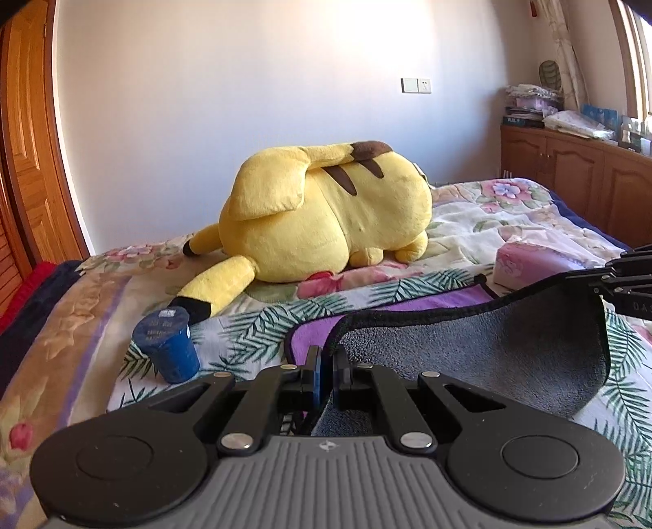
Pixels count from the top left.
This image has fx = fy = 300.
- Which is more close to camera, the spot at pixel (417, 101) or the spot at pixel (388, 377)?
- the spot at pixel (388, 377)
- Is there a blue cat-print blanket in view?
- no
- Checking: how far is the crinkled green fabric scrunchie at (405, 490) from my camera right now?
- no crinkled green fabric scrunchie in this image
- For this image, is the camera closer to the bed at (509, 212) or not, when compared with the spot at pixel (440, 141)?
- yes
